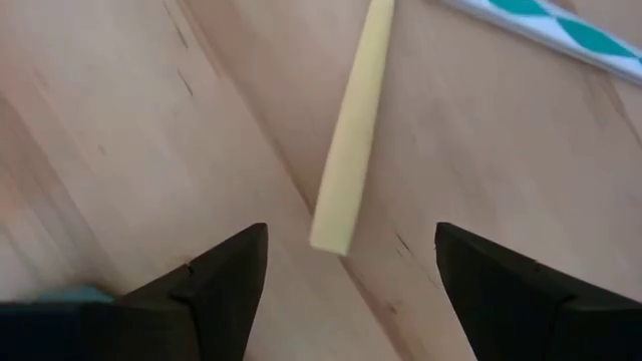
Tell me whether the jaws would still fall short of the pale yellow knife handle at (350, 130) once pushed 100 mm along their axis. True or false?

false

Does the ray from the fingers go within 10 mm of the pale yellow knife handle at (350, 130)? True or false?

false

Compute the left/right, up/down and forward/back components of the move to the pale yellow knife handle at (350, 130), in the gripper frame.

right by 2 mm, up by 27 mm, forward by 51 mm

